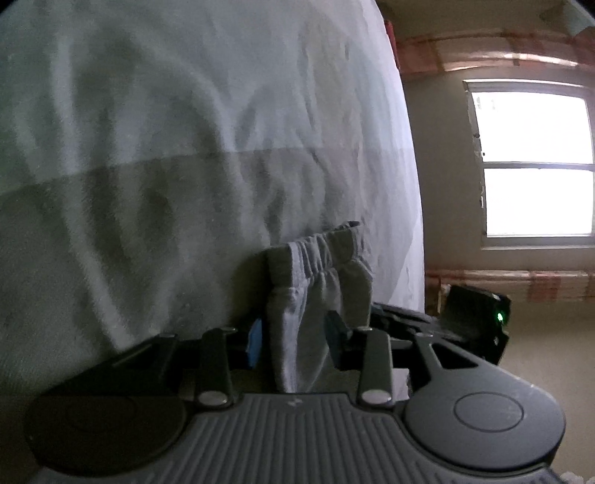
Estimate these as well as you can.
**Give the depth of the spot at (435, 187) relative to the camera.**
About 2.36 metres

**how far away is the spot at (486, 277) from the camera in this shot**
About 2.32 metres

**Estimate how far from the lens the spot at (475, 370) is.**
About 0.06 metres

